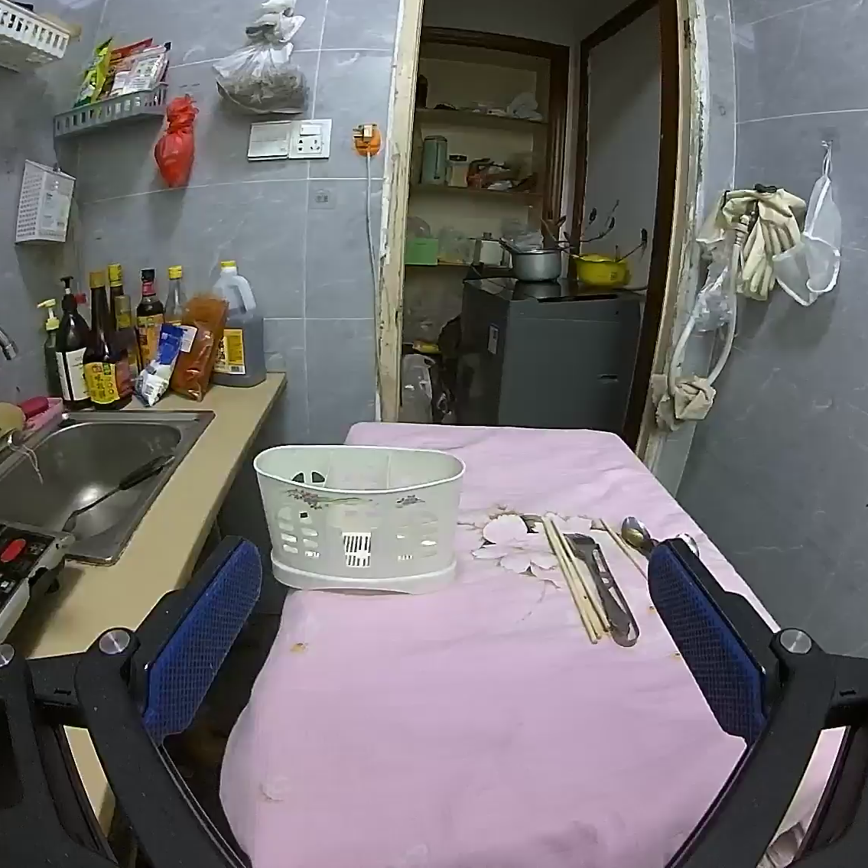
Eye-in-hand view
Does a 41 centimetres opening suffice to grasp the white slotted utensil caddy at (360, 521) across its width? yes
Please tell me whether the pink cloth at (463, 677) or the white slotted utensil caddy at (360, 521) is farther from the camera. the white slotted utensil caddy
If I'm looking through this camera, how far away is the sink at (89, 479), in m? 0.669 metres
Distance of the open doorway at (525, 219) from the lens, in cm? 222.4 centimetres
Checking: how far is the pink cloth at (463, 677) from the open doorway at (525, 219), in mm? 2249 millimetres
